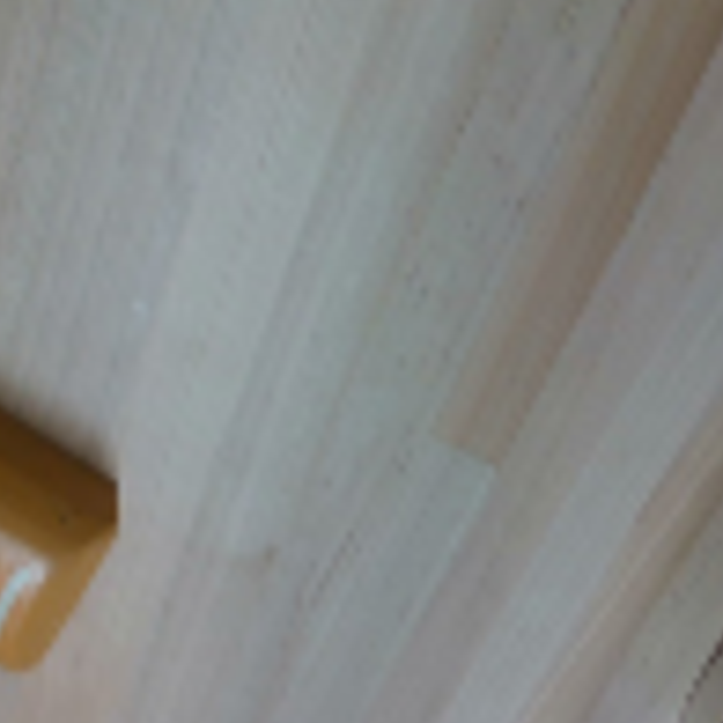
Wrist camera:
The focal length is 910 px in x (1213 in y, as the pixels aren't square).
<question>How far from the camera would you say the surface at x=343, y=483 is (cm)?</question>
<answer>31 cm, roughly.</answer>
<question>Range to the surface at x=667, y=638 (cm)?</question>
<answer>Its depth is about 36 cm.</answer>
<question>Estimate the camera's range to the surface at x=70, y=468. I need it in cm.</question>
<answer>The camera is 28 cm from the surface at x=70, y=468.</answer>
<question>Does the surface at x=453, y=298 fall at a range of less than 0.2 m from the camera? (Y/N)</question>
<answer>N.</answer>
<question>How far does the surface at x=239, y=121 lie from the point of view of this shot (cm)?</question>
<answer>25 cm or so.</answer>
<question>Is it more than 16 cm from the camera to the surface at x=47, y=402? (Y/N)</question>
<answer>Y.</answer>
